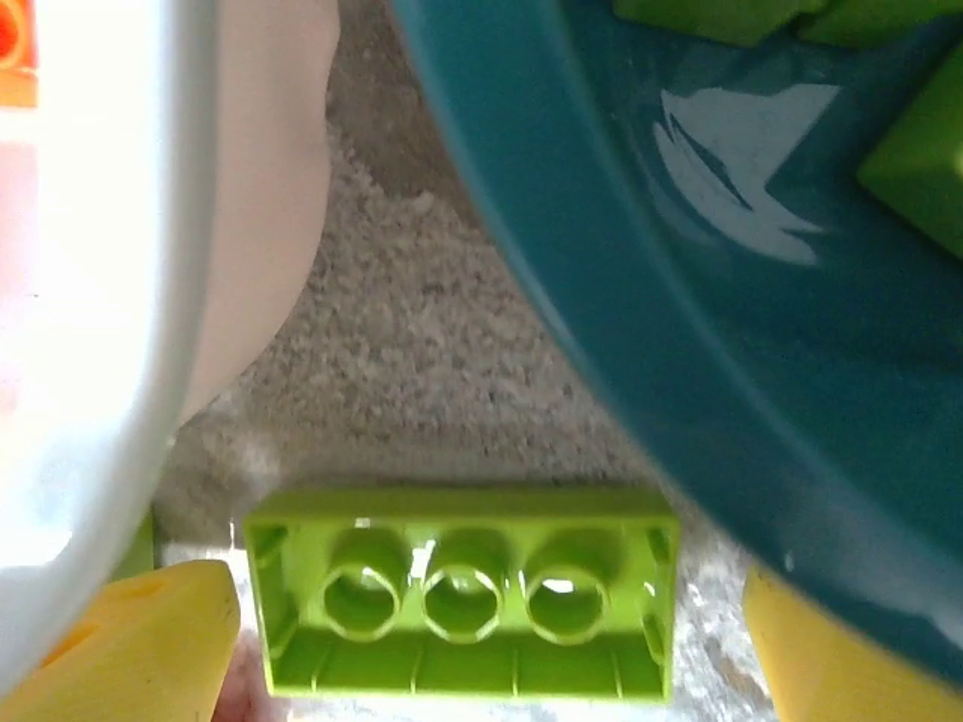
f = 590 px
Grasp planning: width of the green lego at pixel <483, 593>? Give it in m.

0.032 m.

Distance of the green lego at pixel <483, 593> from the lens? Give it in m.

0.094 m.

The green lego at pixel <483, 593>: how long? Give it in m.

0.063 m.

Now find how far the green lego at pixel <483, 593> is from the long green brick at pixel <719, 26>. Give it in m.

0.086 m.

